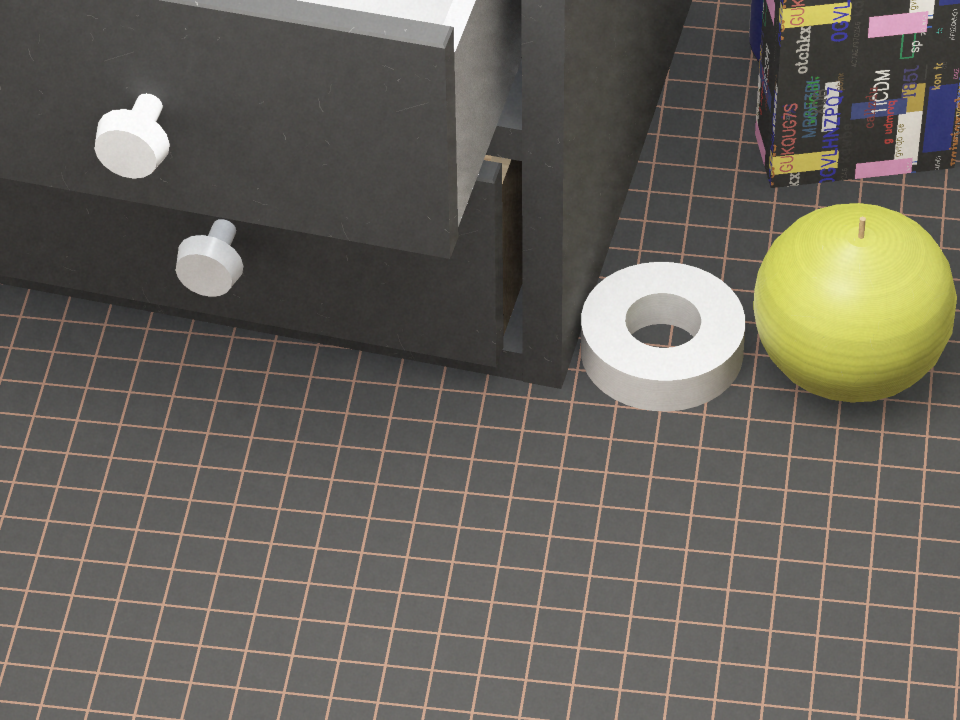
Is the point at (266,325) at less than 4 m from the camera? -> yes
How far does the camera sit from the point at (749,580), in meters? Answer in a sentence. -> The point at (749,580) sits 1.42 m from the camera.
Tell me the distance from the viewpoint to the point at (611,145). Give it in meters. Answer in a sentence. -> The distance between the lens and the point at (611,145) is 1.50 m.
From where this photo was taken, how far away is the point at (157,243), in meters? Answer in a sentence. -> Looking through the camera, the point at (157,243) is about 1.47 m away.
